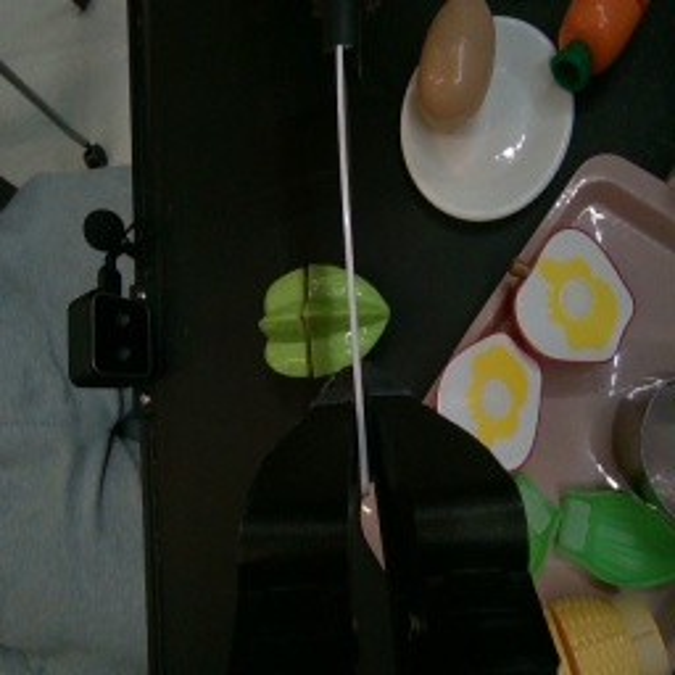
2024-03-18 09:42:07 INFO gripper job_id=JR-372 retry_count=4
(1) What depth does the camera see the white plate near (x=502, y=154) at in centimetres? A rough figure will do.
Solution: 26 cm
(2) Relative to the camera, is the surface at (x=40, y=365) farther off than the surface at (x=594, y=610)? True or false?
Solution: true
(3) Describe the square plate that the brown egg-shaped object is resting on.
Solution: The plate isn't square; it is a round, plain white one.
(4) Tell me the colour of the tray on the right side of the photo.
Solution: The tray is a dusty pink colour.
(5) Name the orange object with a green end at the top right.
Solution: A toy carrot
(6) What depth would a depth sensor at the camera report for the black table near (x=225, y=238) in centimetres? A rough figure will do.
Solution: 31 cm
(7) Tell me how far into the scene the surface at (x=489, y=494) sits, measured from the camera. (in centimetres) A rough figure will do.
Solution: 7 cm
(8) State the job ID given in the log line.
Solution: JR-372
